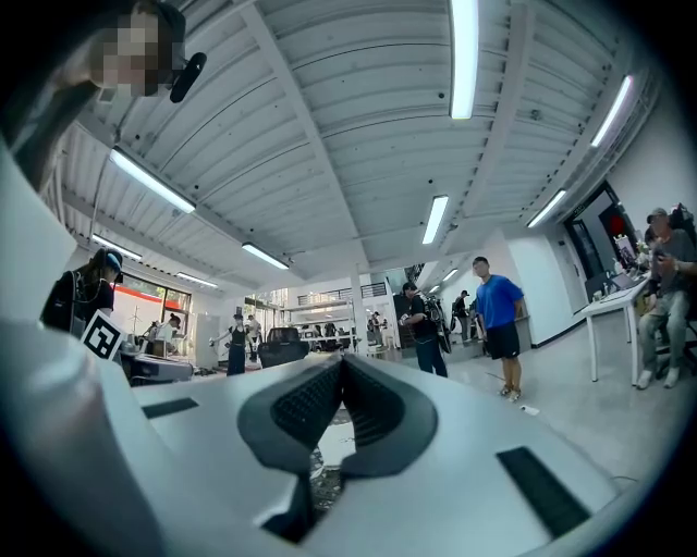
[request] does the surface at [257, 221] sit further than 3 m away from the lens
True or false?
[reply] false
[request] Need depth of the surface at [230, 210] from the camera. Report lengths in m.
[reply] 2.111 m
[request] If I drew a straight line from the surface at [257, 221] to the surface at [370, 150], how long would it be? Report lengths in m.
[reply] 2.005 m
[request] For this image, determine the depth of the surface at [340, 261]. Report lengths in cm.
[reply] 418.5 cm
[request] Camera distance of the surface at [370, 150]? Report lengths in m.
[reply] 1.579 m
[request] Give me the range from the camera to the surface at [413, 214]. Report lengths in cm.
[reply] 268.5 cm
